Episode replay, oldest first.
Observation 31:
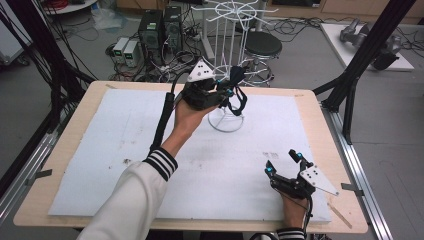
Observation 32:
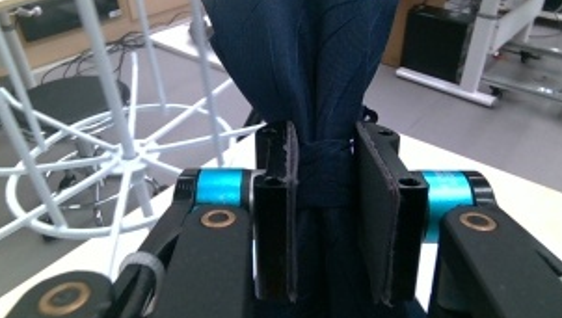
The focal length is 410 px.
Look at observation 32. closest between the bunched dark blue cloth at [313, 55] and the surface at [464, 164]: the bunched dark blue cloth at [313, 55]
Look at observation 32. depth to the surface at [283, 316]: 0.088 m
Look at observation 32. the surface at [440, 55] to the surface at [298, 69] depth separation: 1.891 m
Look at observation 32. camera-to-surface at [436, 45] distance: 1.966 m
